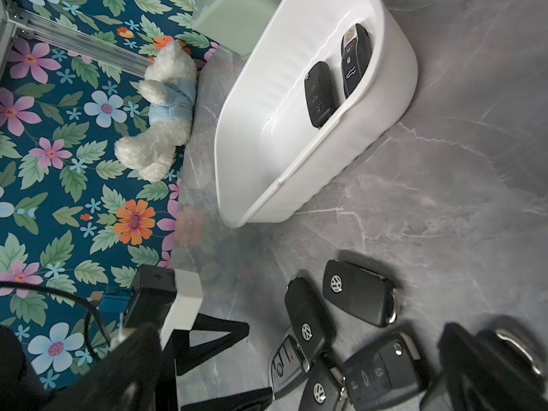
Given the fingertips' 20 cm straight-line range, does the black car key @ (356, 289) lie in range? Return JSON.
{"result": true}
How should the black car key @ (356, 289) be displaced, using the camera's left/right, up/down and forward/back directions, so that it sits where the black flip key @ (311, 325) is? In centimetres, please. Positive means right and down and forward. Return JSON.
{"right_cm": -3.2, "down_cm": 3.9, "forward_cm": 3.0}
